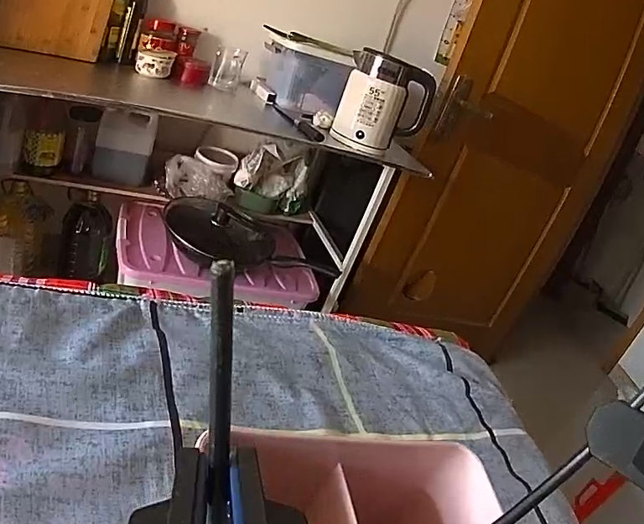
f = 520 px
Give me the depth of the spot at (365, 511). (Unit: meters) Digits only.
0.247

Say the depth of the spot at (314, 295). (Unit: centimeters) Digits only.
138.1

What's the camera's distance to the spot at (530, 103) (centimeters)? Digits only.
141.7

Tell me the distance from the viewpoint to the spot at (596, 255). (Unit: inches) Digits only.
129.3

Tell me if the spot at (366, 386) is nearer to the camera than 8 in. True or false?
False

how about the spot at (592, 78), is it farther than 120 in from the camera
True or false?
False

